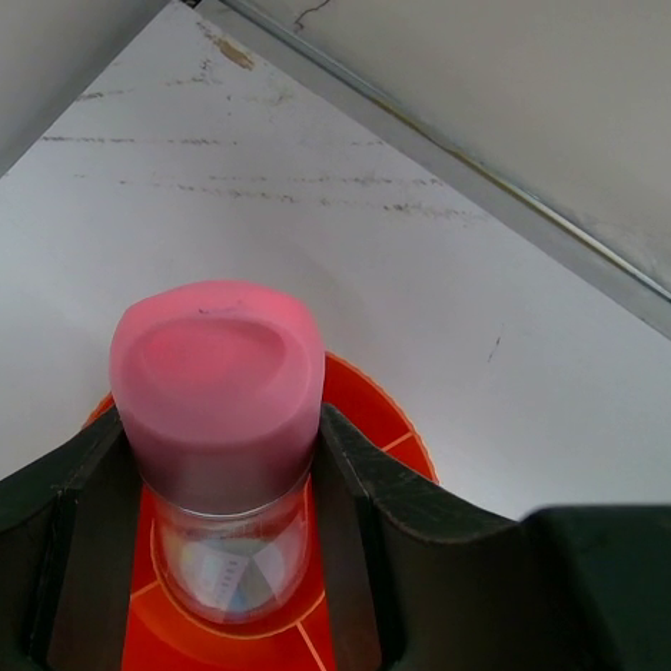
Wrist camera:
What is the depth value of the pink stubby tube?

about 11.2 centimeters

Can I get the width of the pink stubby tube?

about 3.8 centimeters

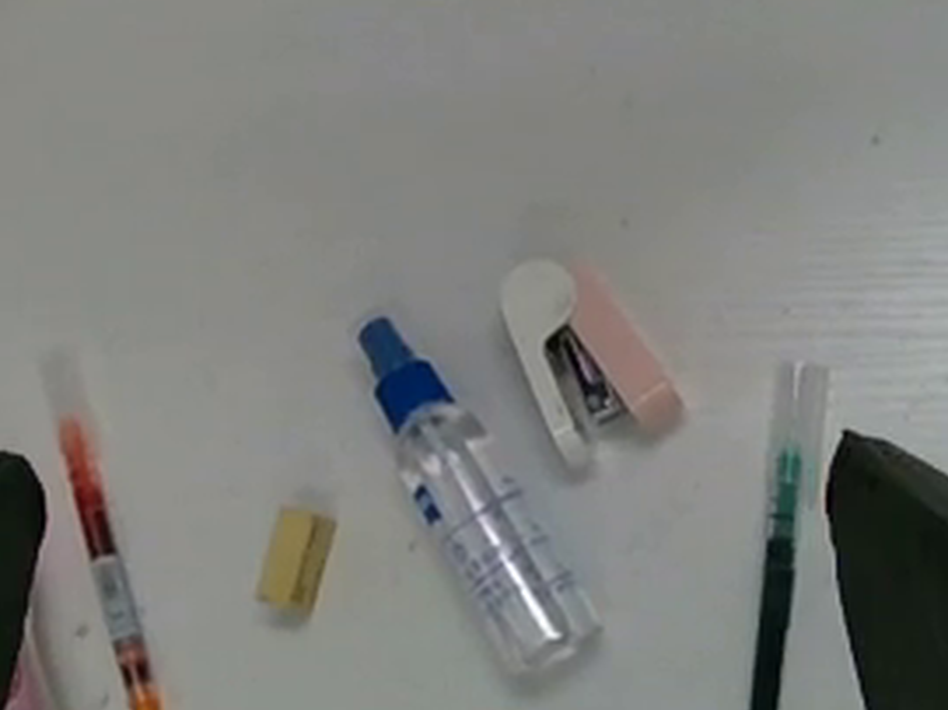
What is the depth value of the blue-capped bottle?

about 42.0 centimeters

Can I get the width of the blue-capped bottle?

about 3.0 centimeters

